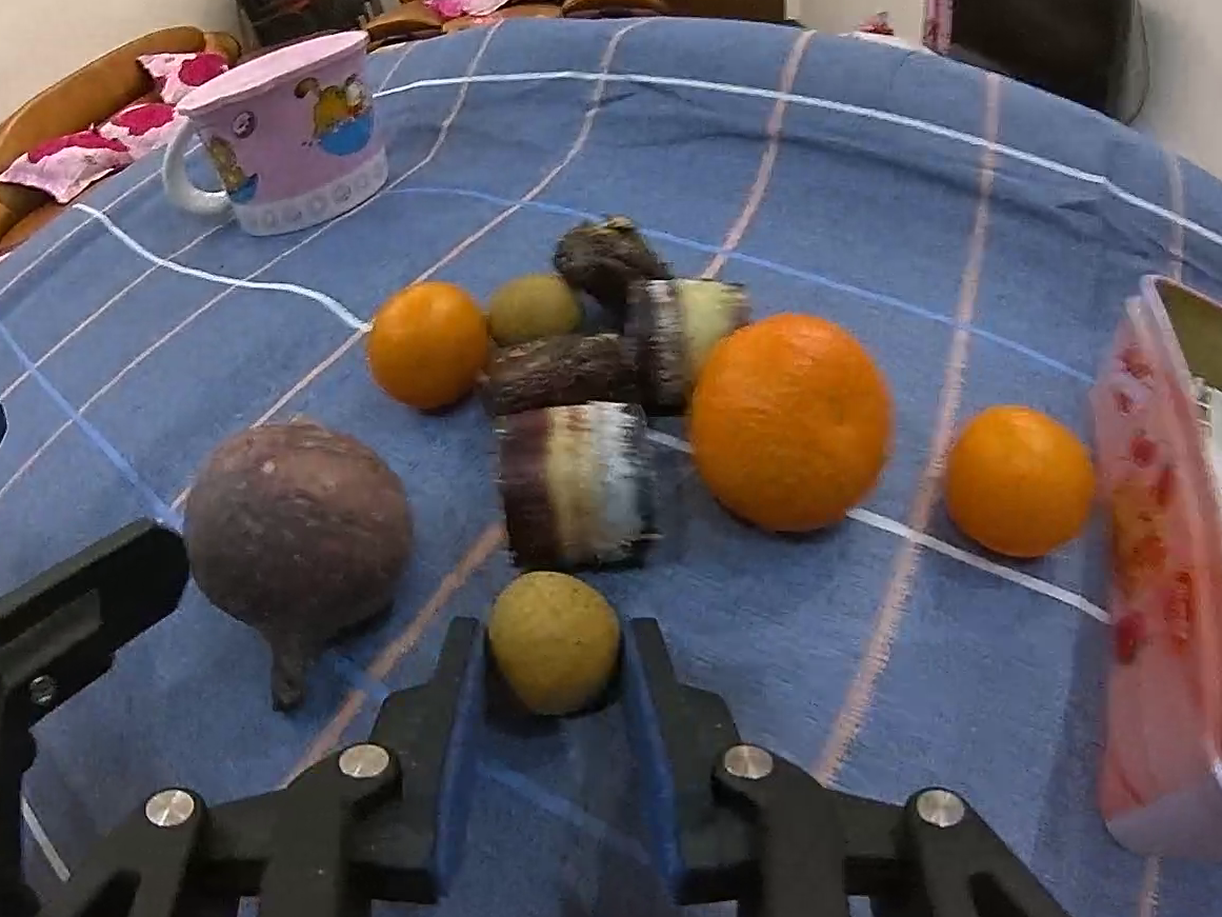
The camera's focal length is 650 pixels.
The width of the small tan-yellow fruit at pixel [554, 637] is 2.6 centimetres.
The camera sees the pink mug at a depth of 24.7 centimetres.
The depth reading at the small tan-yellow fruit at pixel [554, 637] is 11.1 centimetres.
